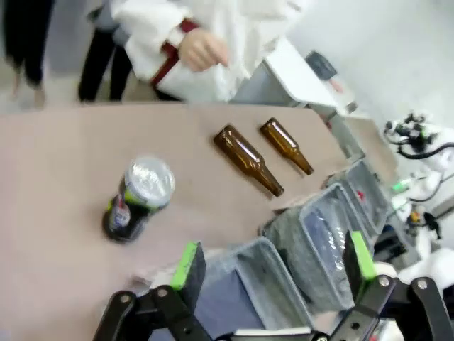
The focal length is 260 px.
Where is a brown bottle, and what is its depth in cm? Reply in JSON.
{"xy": [229, 140], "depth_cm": 53.7}
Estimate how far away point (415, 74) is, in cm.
235.8
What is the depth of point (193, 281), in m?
0.114
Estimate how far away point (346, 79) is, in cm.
304.8
